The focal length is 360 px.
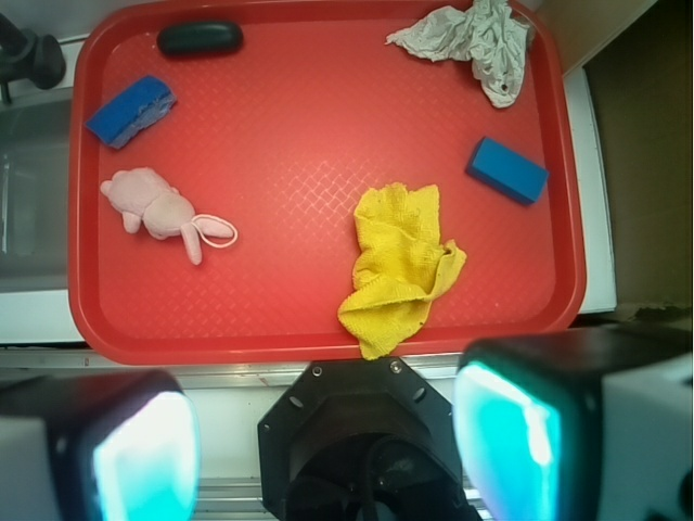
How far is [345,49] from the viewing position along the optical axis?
0.964 feet

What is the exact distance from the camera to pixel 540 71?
0.937ft

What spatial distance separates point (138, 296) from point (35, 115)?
7.38 inches

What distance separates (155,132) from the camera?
0.935 ft

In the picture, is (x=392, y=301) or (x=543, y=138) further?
(x=543, y=138)

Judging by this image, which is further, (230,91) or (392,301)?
(230,91)

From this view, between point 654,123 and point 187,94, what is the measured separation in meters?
0.37

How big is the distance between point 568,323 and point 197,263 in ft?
0.95

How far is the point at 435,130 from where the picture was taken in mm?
291

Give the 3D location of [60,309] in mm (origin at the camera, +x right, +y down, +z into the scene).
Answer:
(-219, 36, 277)

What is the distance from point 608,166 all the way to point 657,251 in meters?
0.09

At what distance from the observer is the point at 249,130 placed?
287 mm

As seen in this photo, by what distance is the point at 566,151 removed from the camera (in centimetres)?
27.4

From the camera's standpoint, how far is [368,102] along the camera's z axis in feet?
0.96

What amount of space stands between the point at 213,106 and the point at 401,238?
7.34 inches

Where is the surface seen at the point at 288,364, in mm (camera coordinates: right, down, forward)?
(-31, 76, 276)

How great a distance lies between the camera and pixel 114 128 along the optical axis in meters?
0.27

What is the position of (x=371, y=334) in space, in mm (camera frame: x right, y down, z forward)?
(30, 50, 257)

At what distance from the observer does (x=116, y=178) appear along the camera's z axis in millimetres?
256

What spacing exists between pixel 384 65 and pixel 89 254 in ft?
0.93
